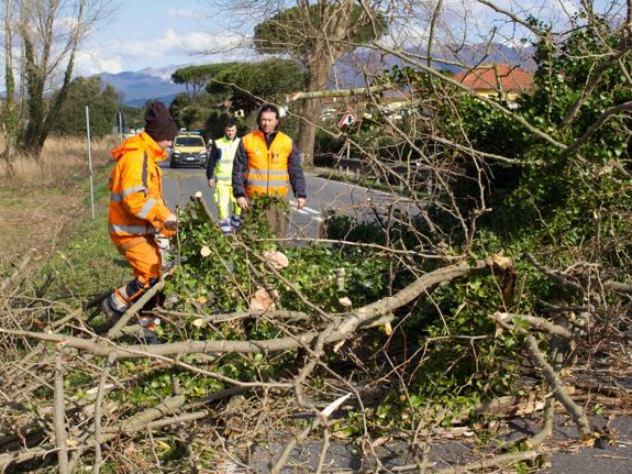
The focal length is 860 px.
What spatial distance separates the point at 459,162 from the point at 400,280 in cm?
145

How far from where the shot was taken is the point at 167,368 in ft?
16.7

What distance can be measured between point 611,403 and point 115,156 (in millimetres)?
4004

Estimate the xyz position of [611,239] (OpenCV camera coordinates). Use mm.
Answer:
(2129, 16, 6209)

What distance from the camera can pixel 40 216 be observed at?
2022 cm

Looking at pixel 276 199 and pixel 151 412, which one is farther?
pixel 276 199

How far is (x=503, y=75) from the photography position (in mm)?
7484

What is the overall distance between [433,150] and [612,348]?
2091mm

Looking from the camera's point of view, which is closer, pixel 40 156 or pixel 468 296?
pixel 468 296

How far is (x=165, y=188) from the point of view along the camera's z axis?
23622mm

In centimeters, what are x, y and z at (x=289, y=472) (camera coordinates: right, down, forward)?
(-14, 126, 461)

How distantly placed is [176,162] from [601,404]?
1430 inches

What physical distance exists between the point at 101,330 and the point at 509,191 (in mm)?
3421

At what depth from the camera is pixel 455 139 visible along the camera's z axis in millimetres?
6673

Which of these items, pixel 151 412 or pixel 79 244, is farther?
pixel 79 244

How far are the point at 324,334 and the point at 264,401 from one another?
48 cm

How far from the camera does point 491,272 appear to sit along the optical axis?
5.09 metres

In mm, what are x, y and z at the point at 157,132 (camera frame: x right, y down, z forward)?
(-1248, -823, 6780)

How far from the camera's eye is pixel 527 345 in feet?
16.3

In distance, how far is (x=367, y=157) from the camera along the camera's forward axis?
6119mm

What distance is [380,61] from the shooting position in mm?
6510

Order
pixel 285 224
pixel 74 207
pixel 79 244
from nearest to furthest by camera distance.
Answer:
1. pixel 285 224
2. pixel 79 244
3. pixel 74 207

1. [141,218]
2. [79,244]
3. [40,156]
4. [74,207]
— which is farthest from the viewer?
[40,156]
